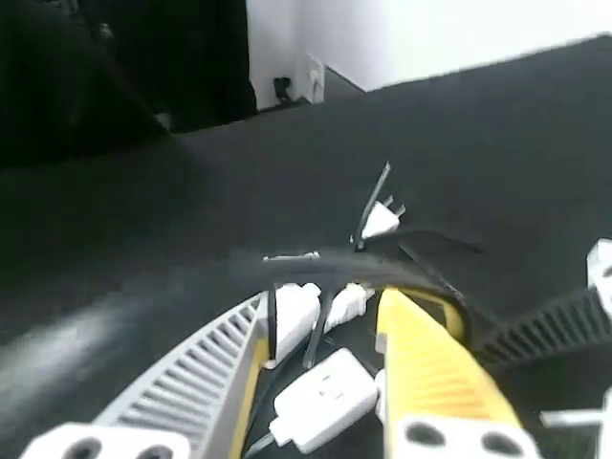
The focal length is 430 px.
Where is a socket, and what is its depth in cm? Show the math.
Pixel: (323, 397)
Opposite edges: (273, 438), (366, 371)
Span in the image = sqrt((366 - 273)^2 + (438 - 371)^2) = 115 px
Actual span: about 5.8 cm
Depth = focal length * actual span / span in the image = 430 * 5.8 / 115 = 21.7 cm
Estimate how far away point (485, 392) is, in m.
0.08
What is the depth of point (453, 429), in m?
0.07
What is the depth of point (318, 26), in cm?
149.0
